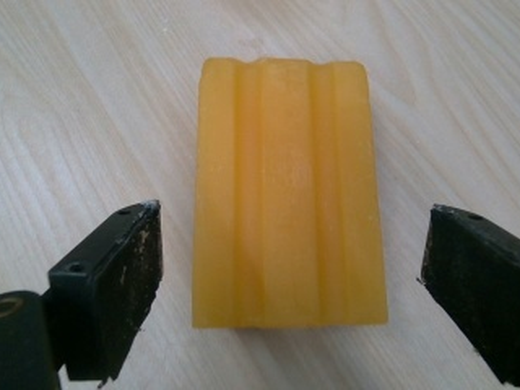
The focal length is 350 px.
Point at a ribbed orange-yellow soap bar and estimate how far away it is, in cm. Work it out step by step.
Position in the image: (288, 247)
Edges: (290, 60), (290, 325)
Span in the image = 325 - 60 = 265 px
True span ~ 10.2 cm
Depth = focal length * true span / span in the image = 350 * 10.2 / 265 = 13.5 cm
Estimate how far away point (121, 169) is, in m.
0.163
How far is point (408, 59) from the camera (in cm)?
18.2
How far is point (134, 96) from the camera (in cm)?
17.1
